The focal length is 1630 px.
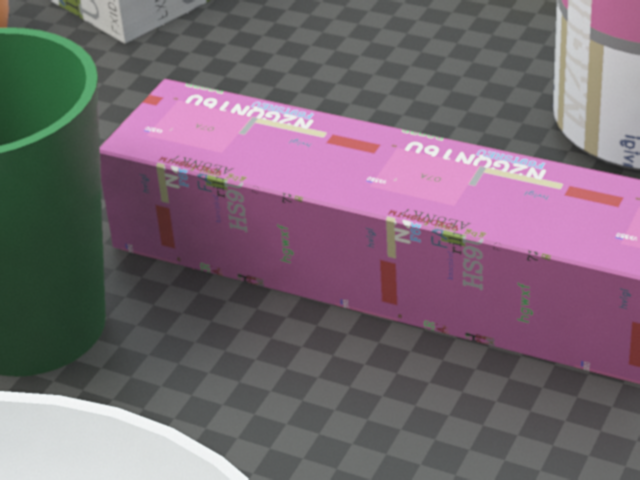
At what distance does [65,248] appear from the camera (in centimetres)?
47.0

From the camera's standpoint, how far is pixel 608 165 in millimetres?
564

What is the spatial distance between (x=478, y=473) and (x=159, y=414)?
0.316 feet

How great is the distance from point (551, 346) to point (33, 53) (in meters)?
0.177

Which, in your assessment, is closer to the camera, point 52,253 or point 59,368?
point 52,253

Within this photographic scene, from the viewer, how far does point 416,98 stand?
1.981 feet

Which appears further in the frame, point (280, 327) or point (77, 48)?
point (280, 327)

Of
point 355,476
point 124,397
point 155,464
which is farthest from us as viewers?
point 124,397

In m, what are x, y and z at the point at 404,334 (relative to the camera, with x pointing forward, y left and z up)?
(0.502, -0.026, -0.029)

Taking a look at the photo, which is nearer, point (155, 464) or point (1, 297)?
point (155, 464)

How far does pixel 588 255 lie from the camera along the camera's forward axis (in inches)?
18.22

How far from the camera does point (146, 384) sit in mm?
491

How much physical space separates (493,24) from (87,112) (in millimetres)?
236

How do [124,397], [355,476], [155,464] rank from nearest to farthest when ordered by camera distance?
[155,464] < [355,476] < [124,397]

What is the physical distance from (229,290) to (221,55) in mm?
143

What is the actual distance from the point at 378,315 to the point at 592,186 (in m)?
0.077

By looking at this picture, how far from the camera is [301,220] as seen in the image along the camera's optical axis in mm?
498

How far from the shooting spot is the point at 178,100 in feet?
1.766

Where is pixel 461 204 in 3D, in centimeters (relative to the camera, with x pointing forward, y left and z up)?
(48.5, -4.2, 1.1)

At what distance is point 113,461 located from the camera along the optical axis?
40.9 centimetres

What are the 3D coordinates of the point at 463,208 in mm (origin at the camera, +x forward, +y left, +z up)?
(483, -43, 9)

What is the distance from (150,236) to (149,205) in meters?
0.013

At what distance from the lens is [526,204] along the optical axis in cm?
48.3
